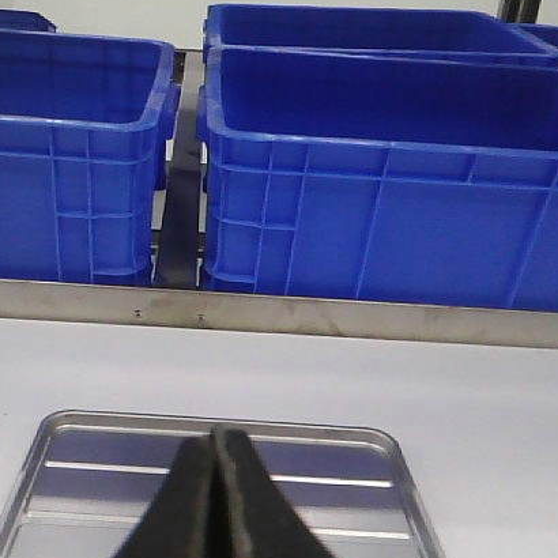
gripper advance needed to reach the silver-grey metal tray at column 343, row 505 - 9.2 in.
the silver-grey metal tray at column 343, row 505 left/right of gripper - Right.
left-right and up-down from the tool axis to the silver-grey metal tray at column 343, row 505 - Right: 3.1 in / down: 7.2 in.
